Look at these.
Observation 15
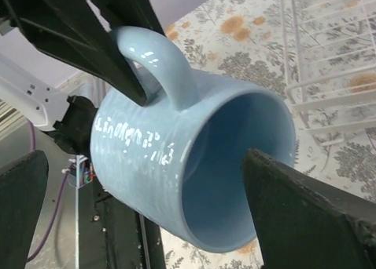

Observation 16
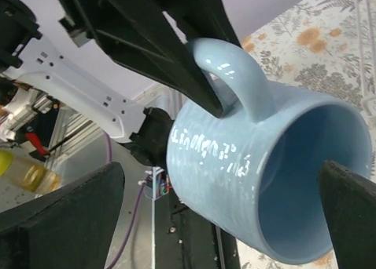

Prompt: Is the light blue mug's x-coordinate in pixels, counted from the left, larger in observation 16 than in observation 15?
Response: yes

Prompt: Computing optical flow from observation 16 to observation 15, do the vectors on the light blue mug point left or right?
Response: left

